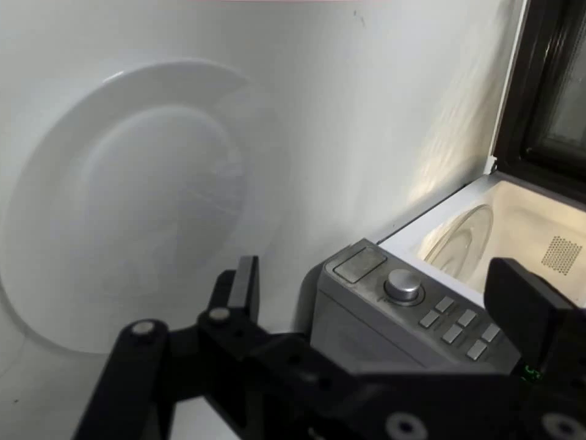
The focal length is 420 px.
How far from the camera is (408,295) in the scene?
1.281ft

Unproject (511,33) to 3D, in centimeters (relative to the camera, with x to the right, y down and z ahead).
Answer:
(27.9, -23.8, 53.8)

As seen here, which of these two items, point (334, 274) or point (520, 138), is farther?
point (520, 138)

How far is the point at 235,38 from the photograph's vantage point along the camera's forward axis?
0.248 metres

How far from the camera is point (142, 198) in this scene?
9.90 inches

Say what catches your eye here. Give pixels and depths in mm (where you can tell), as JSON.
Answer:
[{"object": "glass turntable", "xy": [463, 241]}, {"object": "grey microwave", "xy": [361, 333], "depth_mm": 406}, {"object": "white plate", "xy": [148, 183], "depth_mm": 249}]

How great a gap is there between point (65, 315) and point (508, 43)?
23.22 inches

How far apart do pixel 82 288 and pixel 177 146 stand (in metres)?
0.103

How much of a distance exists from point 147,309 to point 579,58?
590 mm

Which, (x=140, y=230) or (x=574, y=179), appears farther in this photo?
(x=574, y=179)

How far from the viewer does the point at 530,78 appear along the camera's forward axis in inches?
22.29

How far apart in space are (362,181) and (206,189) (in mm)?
202

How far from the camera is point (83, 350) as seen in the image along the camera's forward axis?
0.270m

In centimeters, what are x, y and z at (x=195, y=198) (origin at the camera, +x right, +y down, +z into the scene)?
(-6.6, -1.5, 28.1)

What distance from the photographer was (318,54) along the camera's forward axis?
0.999 ft

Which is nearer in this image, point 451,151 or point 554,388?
point 554,388

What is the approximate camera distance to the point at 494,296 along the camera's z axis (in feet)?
0.511

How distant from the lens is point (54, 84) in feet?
0.624
